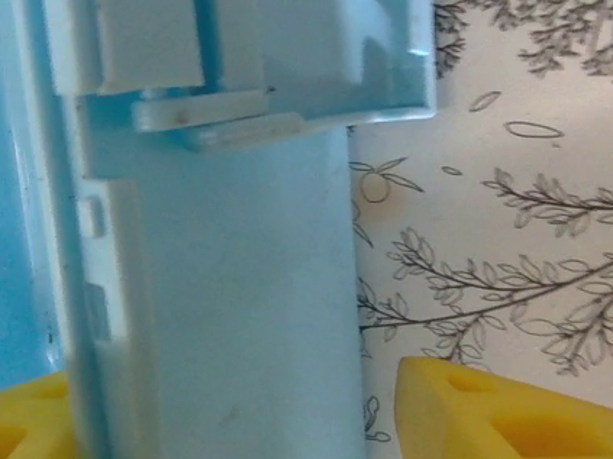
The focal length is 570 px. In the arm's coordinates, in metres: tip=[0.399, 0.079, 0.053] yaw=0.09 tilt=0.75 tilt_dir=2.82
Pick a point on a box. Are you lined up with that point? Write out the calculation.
Box: at (235, 303)
Where the gripper would land if lowered vertically: (260, 387)
Gap right in the picture ≈ -0.004 m
Gap up in the picture ≈ 0.014 m
Picture right, in the arm's axes = (cos(yaw), sin(yaw)) = (cos(0.09), sin(0.09)) = (0.996, 0.090)
Picture up, in the arm's axes = (-sin(yaw), cos(yaw)) = (-0.090, 0.996)
Move = gap right × picture right + gap up × picture up = -0.004 × (0.996, 0.090) + 0.014 × (-0.090, 0.996) = (-0.005, 0.014) m
Goal = tip + move = (0.399, 0.079) + (-0.005, 0.014) = (0.394, 0.093) m
Length of the move = √((-0.005)² + 0.014²) = 0.015 m
Lined up (within 0.02 m)? 0.015 < 0.02, so yes
